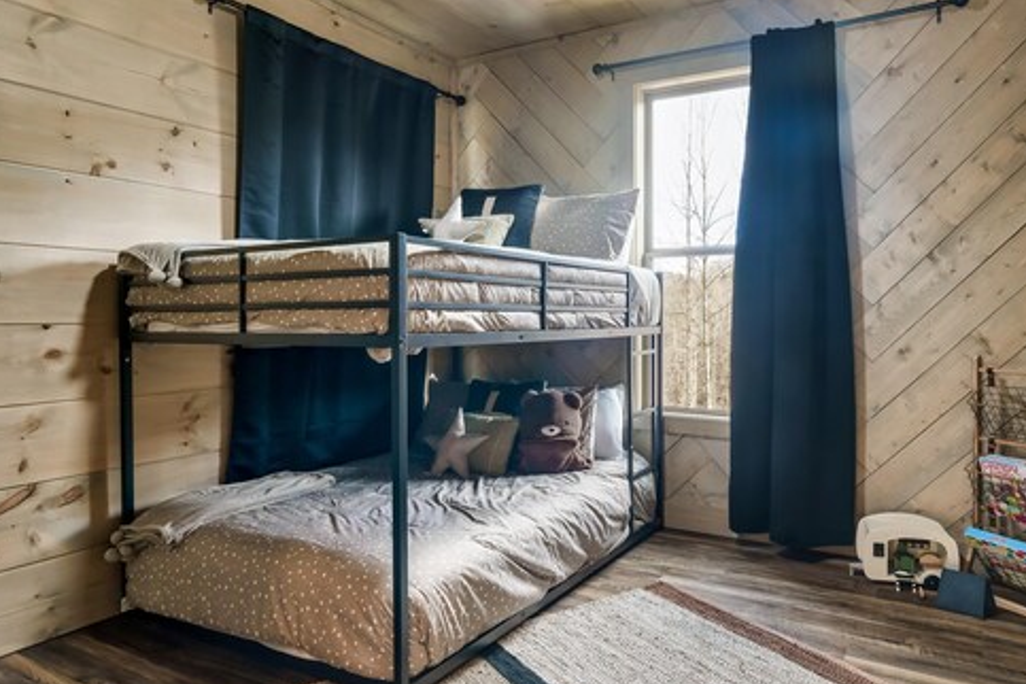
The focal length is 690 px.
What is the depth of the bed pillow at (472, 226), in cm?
272.9
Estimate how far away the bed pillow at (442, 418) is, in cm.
314.6
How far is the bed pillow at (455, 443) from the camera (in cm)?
280.9
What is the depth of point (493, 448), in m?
2.84
